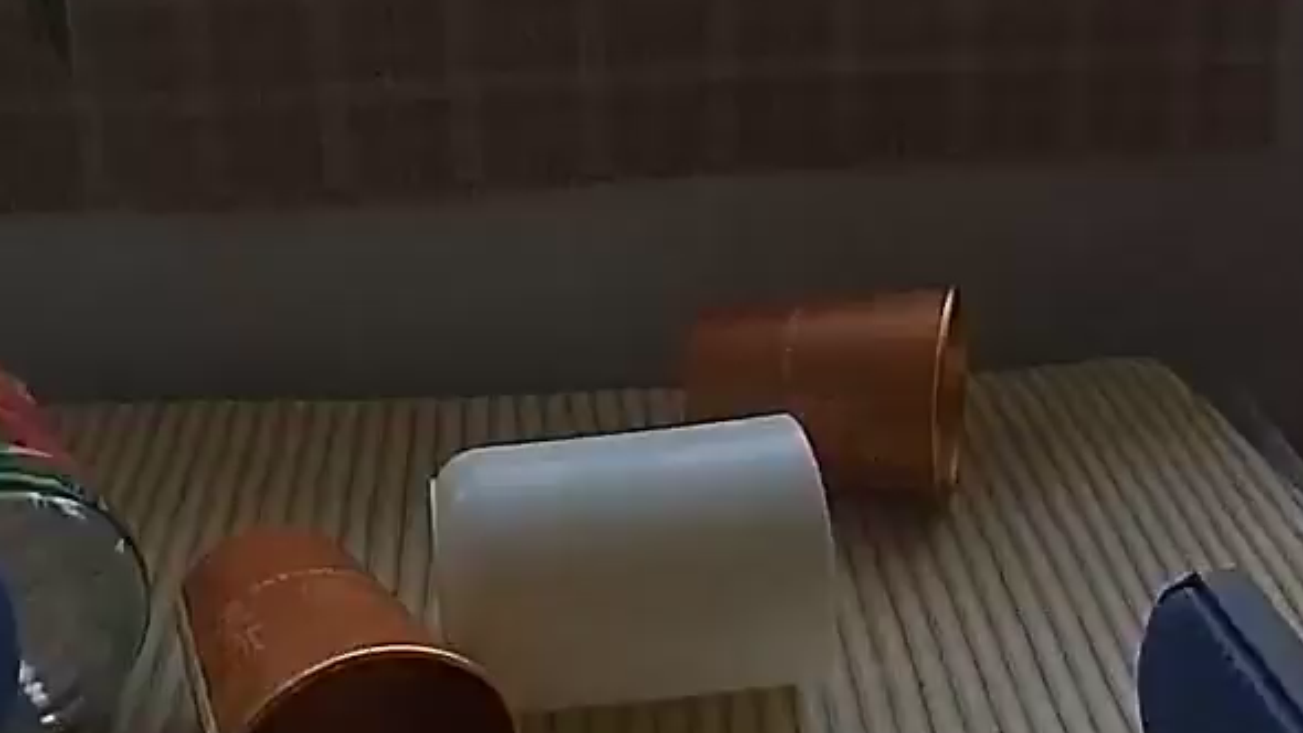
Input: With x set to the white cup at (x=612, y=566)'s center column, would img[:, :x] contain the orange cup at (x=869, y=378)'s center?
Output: no
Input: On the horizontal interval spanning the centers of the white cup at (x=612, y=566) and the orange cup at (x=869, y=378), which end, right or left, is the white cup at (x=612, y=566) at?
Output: left
